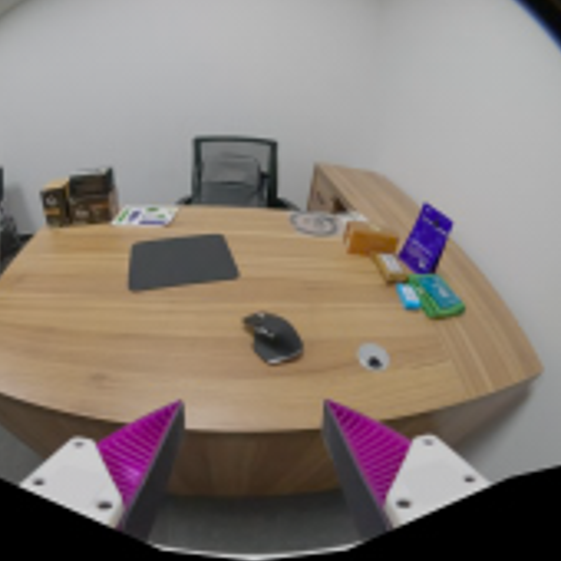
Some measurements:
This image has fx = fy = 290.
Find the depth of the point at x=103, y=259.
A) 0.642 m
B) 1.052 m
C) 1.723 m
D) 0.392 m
A) 0.642 m
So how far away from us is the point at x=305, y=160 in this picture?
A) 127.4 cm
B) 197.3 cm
B) 197.3 cm
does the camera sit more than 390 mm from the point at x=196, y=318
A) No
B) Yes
B) Yes
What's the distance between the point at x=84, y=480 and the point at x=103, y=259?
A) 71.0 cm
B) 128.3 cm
A) 71.0 cm
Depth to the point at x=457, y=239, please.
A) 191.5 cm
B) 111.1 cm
B) 111.1 cm
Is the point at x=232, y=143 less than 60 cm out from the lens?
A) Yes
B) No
B) No
